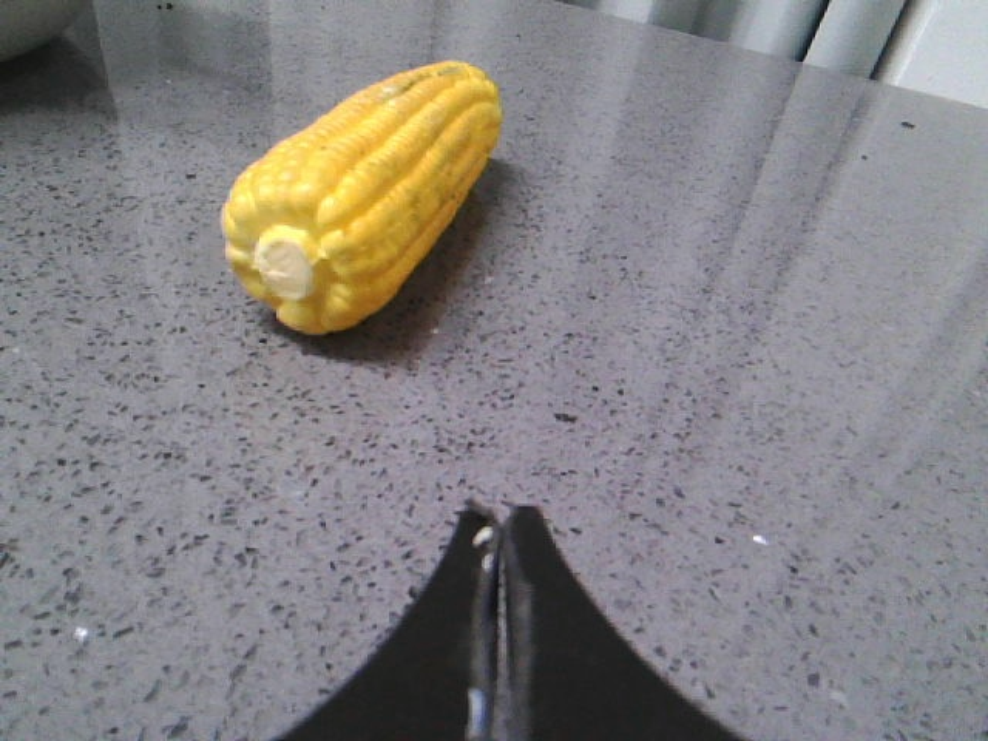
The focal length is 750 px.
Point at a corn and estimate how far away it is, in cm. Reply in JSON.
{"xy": [334, 216], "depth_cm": 18.4}
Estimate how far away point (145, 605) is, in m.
0.143
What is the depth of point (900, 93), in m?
0.575
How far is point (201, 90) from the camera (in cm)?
33.7
